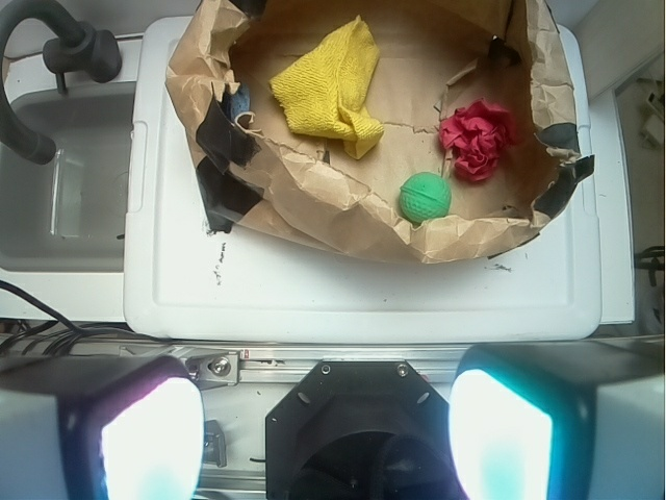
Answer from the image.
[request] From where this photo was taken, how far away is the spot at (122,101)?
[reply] Close to 0.322 m.
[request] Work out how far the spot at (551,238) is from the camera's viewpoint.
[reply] Roughly 0.298 m.
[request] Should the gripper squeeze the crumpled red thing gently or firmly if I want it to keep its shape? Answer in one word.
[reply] Gently
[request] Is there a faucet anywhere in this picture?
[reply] Yes, there is a dark grey faucet over the sink on the left.
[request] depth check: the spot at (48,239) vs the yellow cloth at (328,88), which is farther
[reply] The spot at (48,239) lies farther out.
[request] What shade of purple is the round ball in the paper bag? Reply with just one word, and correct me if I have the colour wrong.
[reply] Green
